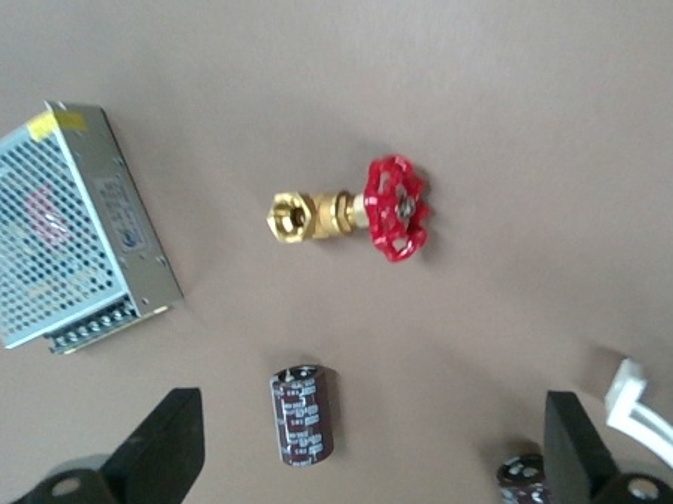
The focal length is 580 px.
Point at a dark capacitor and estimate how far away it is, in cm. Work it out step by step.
Location: (301, 413)
Opposite edges: (296, 367), (308, 465)
Size in pixels = sqrt((308 - 296)^2 + (465 - 367)^2) = 99 px
Real size: about 5.2 cm
Depth = focal length * real size / size in pixels = 580 * 5.2 / 99 = 30.5 cm
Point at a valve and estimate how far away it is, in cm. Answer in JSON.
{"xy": [361, 220], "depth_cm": 28.4}
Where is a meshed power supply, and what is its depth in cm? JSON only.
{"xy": [53, 228], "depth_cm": 32.4}
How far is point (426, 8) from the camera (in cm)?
29.5
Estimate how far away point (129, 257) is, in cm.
32.3
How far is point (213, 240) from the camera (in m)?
0.340
